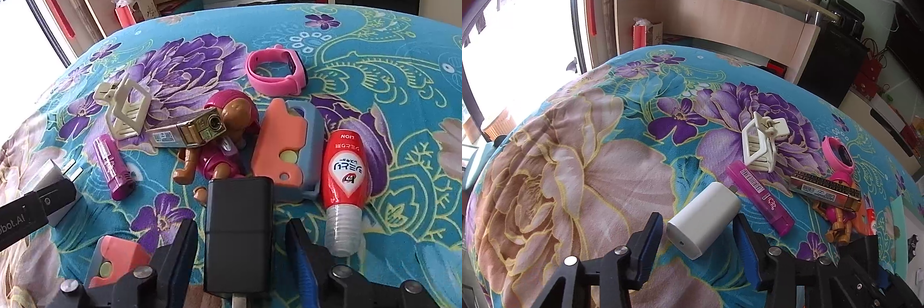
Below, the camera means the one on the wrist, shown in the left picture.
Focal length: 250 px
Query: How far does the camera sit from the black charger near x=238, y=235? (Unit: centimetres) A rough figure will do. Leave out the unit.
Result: 10
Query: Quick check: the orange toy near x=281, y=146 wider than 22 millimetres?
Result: Yes.
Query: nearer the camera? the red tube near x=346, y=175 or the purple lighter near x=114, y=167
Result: red tube
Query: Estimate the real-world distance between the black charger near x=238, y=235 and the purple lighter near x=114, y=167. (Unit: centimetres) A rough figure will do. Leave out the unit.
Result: 13
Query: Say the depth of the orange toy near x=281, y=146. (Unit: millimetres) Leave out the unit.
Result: 145
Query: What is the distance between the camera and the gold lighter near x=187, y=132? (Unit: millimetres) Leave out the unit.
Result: 136
